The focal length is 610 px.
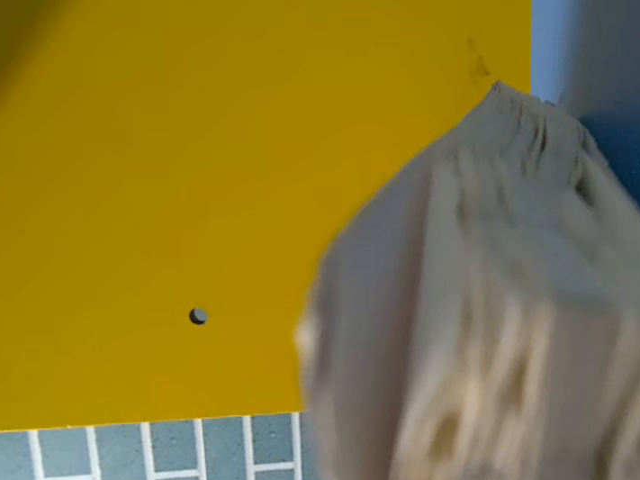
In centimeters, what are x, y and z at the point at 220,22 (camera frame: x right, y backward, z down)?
(-2.8, -24.2, -6.7)

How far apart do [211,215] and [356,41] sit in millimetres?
79

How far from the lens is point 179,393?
0.802ft

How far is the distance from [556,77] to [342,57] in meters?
0.08

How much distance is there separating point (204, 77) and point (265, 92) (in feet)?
0.07

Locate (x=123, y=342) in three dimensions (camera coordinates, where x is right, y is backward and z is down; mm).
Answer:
(-66, -244, 37)

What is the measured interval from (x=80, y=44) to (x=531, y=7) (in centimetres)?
15.7

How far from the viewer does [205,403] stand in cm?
24.4

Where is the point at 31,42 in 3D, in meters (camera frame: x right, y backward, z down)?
(-0.084, -0.242, -0.054)

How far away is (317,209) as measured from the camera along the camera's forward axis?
244 millimetres

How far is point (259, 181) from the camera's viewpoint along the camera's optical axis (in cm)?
24.3

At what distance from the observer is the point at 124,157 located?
24.3 cm

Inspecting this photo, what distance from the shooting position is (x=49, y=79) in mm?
242

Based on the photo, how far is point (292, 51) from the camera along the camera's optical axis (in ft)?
0.80

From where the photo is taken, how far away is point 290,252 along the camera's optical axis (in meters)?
0.24

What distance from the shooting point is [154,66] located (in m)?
0.24
